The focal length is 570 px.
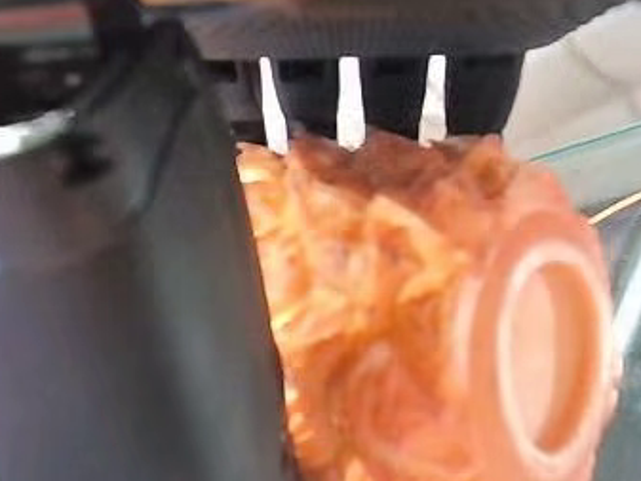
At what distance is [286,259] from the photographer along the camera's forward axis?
3.86 inches

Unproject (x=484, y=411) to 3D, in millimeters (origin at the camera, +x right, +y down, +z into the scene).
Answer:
(25, 26, 91)

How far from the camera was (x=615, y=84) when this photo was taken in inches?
19.99

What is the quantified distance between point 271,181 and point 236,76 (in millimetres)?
22

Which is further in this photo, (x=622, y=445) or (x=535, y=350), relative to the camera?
(x=622, y=445)

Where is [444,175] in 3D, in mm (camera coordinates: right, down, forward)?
(21, -11, 98)

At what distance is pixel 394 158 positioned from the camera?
10.3cm

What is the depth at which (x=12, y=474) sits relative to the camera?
0.186 feet

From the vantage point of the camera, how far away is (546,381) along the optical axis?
10.1 centimetres

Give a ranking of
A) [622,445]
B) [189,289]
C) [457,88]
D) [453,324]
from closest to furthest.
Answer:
[189,289], [453,324], [457,88], [622,445]

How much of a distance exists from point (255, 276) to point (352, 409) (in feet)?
0.114

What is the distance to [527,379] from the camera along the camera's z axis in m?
0.097

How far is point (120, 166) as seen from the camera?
0.153ft

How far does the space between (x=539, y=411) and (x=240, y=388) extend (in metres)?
0.059

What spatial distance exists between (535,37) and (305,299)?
2.03 inches

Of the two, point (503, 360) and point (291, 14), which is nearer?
point (291, 14)

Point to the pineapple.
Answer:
(423, 331)

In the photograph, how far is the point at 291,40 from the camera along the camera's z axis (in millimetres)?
77
